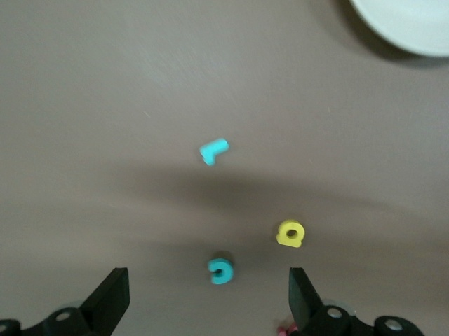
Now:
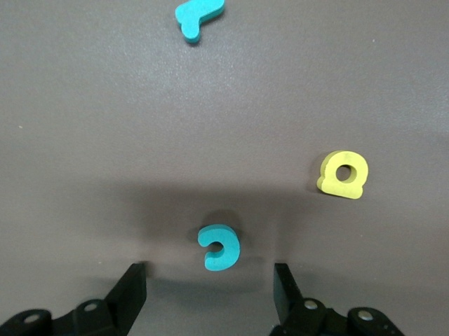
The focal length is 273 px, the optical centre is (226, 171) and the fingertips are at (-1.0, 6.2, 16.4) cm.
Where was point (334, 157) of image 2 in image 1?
[285, 225]
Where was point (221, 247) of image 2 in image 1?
[221, 271]
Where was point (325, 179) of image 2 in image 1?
[279, 237]
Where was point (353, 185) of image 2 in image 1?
[295, 240]
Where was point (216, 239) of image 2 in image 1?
[219, 267]
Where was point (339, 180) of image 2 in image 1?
[288, 237]
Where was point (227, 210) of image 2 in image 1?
[225, 251]
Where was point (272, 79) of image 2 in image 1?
[252, 183]
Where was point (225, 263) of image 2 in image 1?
[223, 280]
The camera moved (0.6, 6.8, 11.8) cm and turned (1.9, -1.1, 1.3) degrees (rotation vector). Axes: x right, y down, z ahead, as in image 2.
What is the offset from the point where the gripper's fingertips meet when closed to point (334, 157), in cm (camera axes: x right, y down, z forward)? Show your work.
Same point in image 1: (285, 225)
Lens distortion: small
With the camera's turn undone = (285, 225) rotated by (-1.9, 1.1, -1.3) degrees = (292, 233)
Disparity in y = 233 - 157 = 76 px
Pixels from centre = 233 - 171 = 62 px
Depth = (focal length * move down - pixels from centre * move ahead) / disparity = (273 * 6.8 - 62 * 11.8) / 76 = (1856.4 - 731.6) / 76 = 1124.8 / 76 = 14.8 cm
Right of the camera = (x - centre x) * depth / focal length = (334 - 226) * 14.8 / 273 = 5.9 cm
Down from the camera = (y - centre y) * depth / focal length = (157 - 171) * 14.8 / 273 = -0.8 cm
From the fingertips = (right, down, depth) - fingertips = (5.9, -0.8, 14.8) - (-1.0, 6.2, 16.4) = (6.9, -7.0, -1.6) cm
Is that point where the fingertips would close? no
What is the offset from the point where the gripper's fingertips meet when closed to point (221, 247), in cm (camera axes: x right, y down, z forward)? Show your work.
Same point in image 1: (221, 271)
Lens distortion: small
With the camera's turn undone = (221, 271) rotated by (-1.9, 1.1, -1.3) degrees = (229, 281)
Disparity in y = 281 - 247 = 34 px
Pixels from centre = 281 - 171 = 110 px
Depth = (focal length * move down - pixels from centre * move ahead) / disparity = (273 * 6.8 - 110 * 11.8) / 34 = (1856.4 - 1298) / 34 = 558.4 / 34 = 16.4 cm
Right of the camera = (x - centre x) * depth / focal length = (221 - 226) * 16.4 / 273 = -0.3 cm
Down from the camera = (y - centre y) * depth / focal length = (247 - 171) * 16.4 / 273 = 4.6 cm
From the fingertips = (right, down, depth) - fingertips = (-0.3, 4.6, 16.4) - (-1.0, 6.2, 16.4) = (0.7, -1.6, 0.0) cm
Is that point where the fingertips would close? maybe
